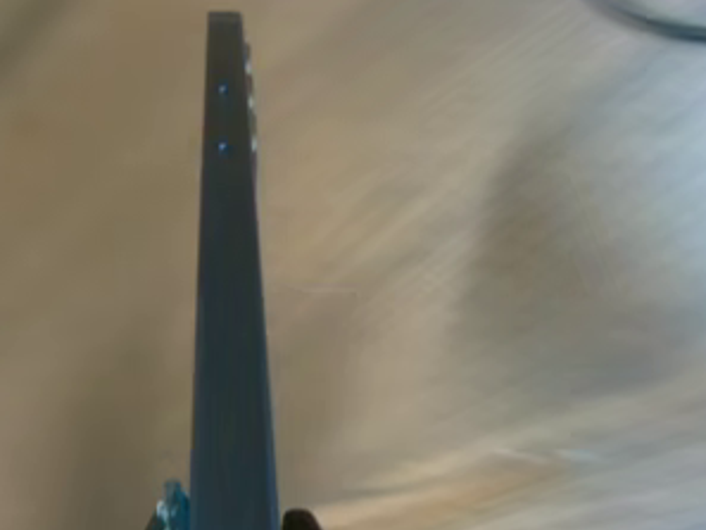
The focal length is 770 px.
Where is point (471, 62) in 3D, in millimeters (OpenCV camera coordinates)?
(51, -88, 347)

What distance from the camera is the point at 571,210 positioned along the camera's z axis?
1.048ft

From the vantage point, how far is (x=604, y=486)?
12.04 inches

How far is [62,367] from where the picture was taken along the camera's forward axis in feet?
1.572

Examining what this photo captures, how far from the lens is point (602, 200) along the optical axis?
0.314 m

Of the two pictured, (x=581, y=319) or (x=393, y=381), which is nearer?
(x=581, y=319)

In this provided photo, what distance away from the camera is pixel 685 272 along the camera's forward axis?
0.973 ft

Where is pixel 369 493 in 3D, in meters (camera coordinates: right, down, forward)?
(0.007, 0.105, 0.358)

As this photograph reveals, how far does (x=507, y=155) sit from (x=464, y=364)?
0.090m

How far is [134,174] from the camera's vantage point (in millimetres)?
456

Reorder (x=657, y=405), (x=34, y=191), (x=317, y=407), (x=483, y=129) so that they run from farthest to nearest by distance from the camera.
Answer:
(x=34, y=191)
(x=317, y=407)
(x=483, y=129)
(x=657, y=405)

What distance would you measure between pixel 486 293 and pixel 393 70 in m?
0.114

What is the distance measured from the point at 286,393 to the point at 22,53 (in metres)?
0.326

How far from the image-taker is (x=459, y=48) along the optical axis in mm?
350

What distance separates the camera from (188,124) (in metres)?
0.433

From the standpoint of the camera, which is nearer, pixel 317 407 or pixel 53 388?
pixel 317 407

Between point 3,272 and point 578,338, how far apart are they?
392mm

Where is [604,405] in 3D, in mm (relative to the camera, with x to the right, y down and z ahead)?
(95, 54, 308)

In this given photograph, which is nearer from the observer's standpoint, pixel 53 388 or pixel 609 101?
pixel 609 101

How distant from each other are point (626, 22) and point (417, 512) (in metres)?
0.219

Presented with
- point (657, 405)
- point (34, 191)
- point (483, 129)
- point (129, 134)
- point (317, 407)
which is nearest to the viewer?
point (657, 405)

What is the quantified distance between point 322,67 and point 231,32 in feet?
0.808

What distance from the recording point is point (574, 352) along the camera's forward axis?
0.315 m
